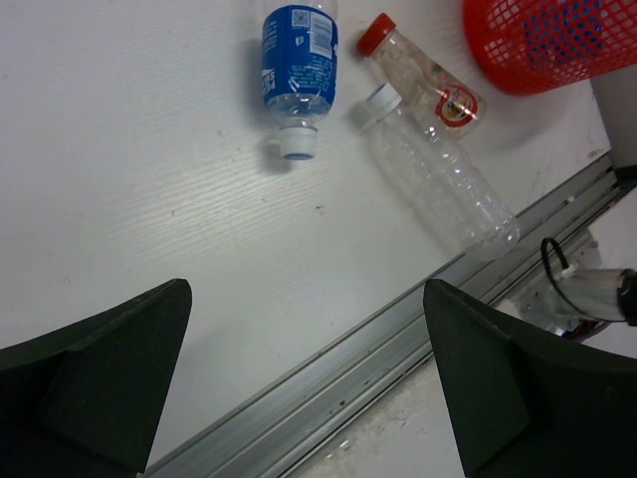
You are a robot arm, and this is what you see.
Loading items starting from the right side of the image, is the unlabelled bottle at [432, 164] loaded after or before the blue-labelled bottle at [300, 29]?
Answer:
Before.
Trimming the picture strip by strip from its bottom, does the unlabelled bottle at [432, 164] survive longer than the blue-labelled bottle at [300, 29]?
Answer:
No.
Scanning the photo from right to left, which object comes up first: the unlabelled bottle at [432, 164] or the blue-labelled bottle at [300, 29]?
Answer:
The unlabelled bottle.
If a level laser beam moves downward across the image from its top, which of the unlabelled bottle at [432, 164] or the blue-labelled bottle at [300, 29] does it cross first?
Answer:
The blue-labelled bottle.
